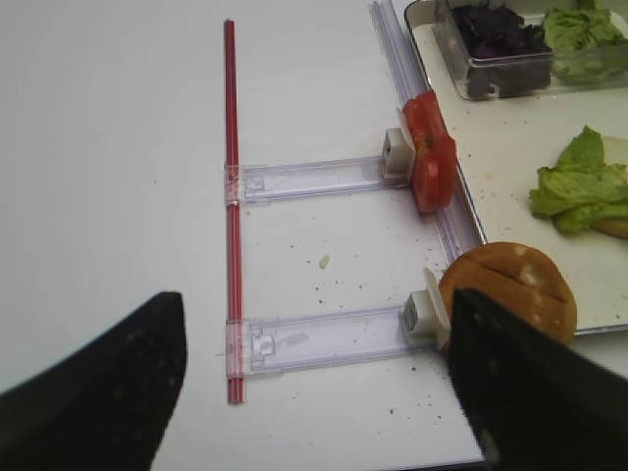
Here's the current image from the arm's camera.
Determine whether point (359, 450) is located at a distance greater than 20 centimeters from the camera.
Yes
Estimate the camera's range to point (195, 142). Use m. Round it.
0.43 meters
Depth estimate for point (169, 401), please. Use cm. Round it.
11 centimeters
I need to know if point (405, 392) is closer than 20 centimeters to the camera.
No
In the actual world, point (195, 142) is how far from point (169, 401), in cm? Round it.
35 centimeters
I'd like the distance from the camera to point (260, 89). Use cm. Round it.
47 centimeters
